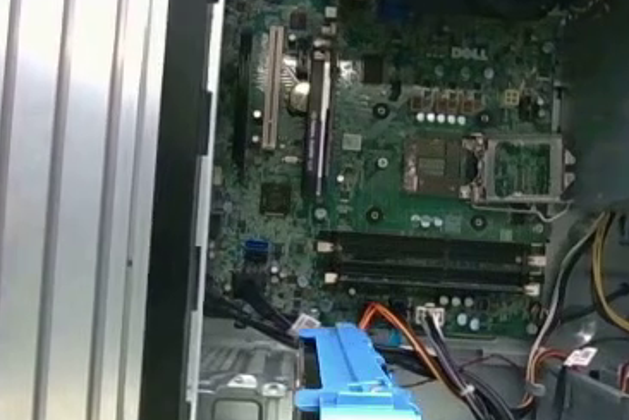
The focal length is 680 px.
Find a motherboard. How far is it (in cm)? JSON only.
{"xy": [390, 154], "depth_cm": 48.8}
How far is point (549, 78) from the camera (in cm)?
49.0
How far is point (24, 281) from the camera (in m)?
0.500
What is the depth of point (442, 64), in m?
0.489
